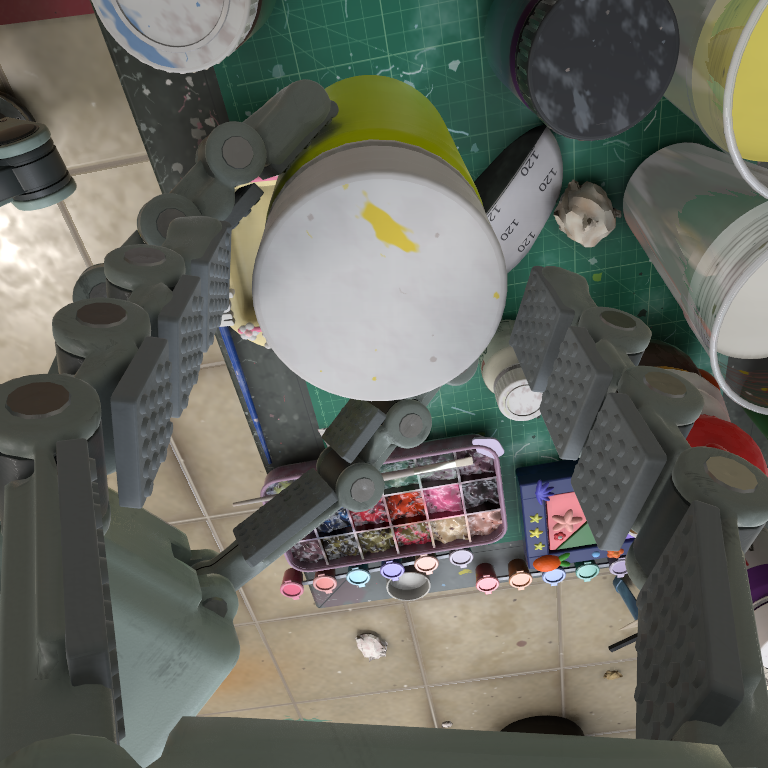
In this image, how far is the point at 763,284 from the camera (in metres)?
0.302

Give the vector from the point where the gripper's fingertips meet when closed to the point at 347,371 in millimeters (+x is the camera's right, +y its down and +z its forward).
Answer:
(-8, 13, 17)

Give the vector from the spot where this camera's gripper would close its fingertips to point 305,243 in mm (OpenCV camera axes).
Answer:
(-17, -16, -3)

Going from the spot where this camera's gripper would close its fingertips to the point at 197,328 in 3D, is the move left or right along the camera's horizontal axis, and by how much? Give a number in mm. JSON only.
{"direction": "left", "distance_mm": 35}

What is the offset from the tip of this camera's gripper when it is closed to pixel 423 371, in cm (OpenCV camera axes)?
(1.1, 1.2, 1.8)

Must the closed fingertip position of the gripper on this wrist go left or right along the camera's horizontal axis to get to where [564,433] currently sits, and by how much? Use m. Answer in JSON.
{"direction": "right", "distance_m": 0.037}

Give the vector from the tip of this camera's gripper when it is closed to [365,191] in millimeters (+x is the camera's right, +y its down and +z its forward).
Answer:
(-3, -26, -9)

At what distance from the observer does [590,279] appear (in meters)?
0.435

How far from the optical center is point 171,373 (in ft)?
0.387

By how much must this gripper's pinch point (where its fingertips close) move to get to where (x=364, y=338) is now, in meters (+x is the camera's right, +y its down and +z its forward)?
(-0.004, 0.004, 0.012)

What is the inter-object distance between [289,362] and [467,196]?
0.059 m

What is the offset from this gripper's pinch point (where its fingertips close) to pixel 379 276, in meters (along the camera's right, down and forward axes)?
(0.000, -0.009, 0.003)

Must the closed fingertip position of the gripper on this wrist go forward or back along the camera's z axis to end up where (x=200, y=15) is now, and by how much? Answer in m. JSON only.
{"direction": "forward", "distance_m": 0.101}

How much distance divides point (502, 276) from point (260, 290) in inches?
2.23

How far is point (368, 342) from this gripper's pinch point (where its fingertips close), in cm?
1.4

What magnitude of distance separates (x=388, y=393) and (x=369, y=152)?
0.059m

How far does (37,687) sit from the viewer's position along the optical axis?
0.203ft

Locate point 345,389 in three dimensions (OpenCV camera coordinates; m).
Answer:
(-0.010, 0.001, 0.169)

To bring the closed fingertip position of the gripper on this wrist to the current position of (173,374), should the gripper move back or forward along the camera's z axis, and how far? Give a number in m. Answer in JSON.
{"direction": "back", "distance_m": 0.031}

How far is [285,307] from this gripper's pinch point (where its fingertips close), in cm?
2.4
